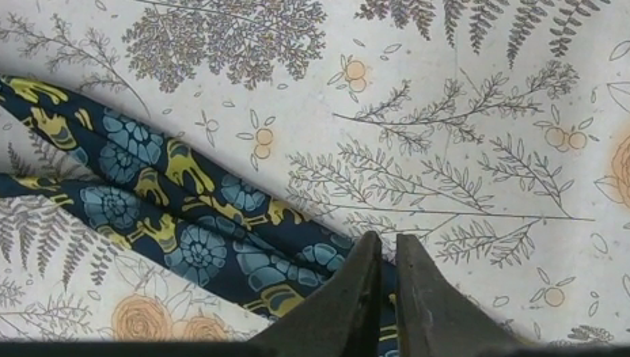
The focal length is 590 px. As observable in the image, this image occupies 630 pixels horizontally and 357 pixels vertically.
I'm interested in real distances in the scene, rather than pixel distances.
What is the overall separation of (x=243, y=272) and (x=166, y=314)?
0.209ft

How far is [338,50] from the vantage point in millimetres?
305

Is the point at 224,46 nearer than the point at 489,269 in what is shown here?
No

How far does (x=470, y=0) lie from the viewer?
28.0cm

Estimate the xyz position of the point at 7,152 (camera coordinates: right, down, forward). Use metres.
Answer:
(-0.185, -0.016, 0.383)

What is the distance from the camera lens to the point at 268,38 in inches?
12.57

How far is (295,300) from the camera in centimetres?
30.3

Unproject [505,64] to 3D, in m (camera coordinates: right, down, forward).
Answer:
(0.093, -0.056, 0.276)

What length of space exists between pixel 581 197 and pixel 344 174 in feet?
0.39

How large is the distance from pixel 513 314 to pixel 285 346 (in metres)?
0.23

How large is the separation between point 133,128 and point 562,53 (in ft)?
0.77

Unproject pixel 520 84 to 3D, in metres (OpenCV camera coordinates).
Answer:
(0.100, -0.045, 0.273)

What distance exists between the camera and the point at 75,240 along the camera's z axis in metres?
0.37

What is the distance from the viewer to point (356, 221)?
305mm

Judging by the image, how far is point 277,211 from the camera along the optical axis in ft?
1.04

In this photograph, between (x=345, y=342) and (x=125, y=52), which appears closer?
(x=345, y=342)

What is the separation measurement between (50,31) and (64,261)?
5.37 inches

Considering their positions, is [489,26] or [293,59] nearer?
[489,26]

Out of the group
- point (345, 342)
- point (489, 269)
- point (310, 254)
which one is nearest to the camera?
point (345, 342)

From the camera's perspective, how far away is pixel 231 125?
12.94 inches

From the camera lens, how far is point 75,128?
35.6cm

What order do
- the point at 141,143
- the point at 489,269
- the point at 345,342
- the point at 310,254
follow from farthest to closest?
the point at 141,143 > the point at 310,254 > the point at 489,269 > the point at 345,342

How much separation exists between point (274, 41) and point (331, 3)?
37 mm
